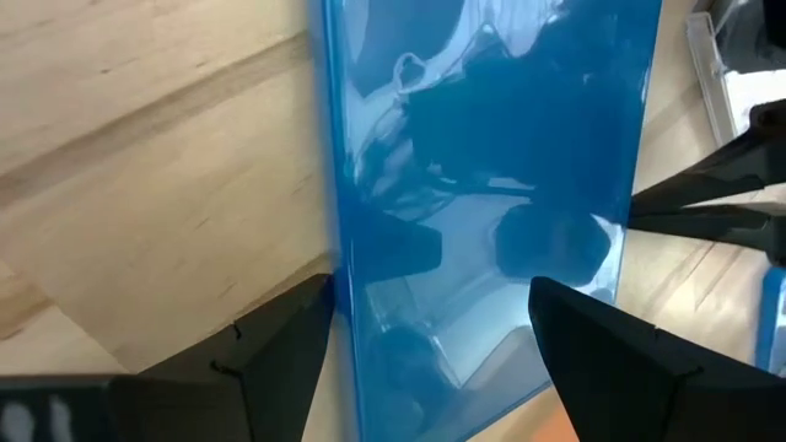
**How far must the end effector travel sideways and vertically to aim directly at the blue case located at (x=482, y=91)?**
right by 0.6 in, up by 2.1 in

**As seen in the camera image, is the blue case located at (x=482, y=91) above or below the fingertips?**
above

